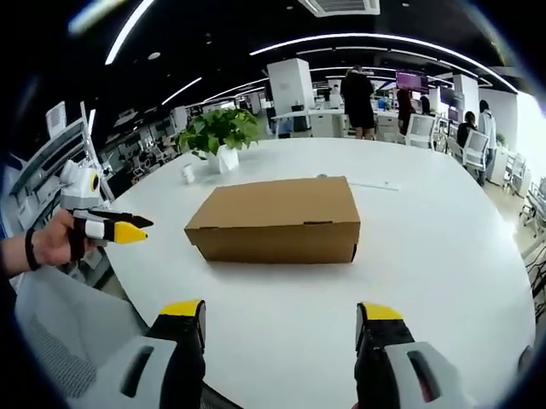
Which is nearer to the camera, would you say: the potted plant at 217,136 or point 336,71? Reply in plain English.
Going with the potted plant at 217,136.
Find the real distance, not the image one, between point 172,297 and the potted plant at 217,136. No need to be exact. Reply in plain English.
Around 61 cm.
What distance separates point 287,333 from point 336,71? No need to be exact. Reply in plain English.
It's about 717 cm.
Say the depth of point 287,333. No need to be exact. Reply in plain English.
Roughly 21 cm.
